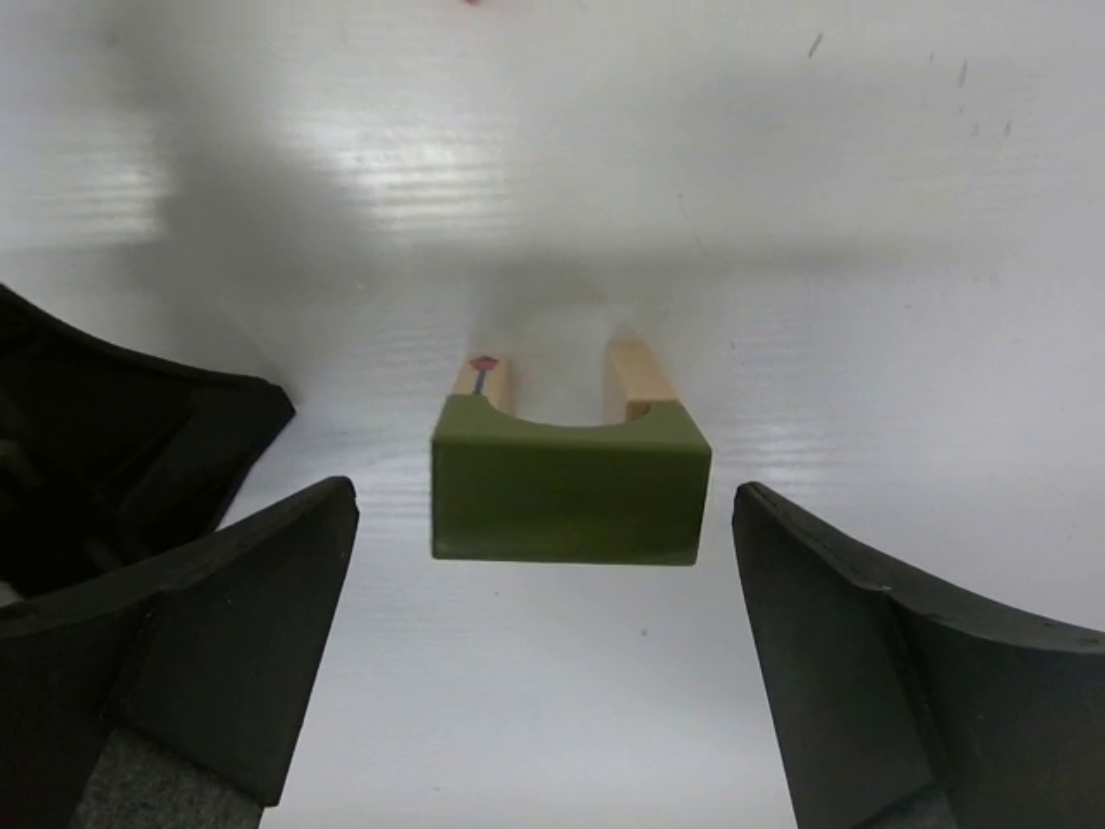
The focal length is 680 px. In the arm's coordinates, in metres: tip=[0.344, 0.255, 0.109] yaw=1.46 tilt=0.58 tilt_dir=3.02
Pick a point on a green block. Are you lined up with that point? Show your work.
Green block: pixel (527, 491)
Where the gripper would land: (541, 496)
Error right in the picture ~ -0.002 m
Error up in the picture ~ 0.003 m
Picture right, in the arm's axes = (cos(yaw), sin(yaw)) = (cos(1.46), sin(1.46)) = (0.111, 0.994)
Picture up, in the arm's axes = (-sin(yaw), cos(yaw)) = (-0.994, 0.111)
Move = error right * picture right + error up * picture up = -0.002 * (0.111, 0.994) + 0.003 * (-0.994, 0.111) = (-0.003, -0.002) m
New position = tip + move = (0.344, 0.255) + (-0.003, -0.002) = (0.341, 0.253) m
Length of the move = sqrt((-0.003)**2 + (-0.002)**2) = 0.004 m
Lined up (within 0.02 m)? 0.004 < 0.02, so yes
